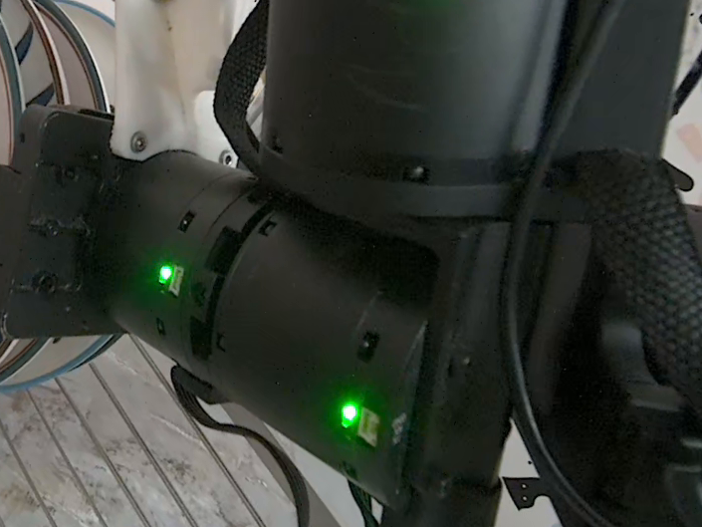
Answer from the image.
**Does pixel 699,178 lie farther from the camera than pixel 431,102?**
Yes.

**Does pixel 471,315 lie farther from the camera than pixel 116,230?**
No.

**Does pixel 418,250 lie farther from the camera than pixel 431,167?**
Yes.

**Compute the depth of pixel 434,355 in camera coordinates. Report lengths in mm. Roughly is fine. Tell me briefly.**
It's 141 mm away.

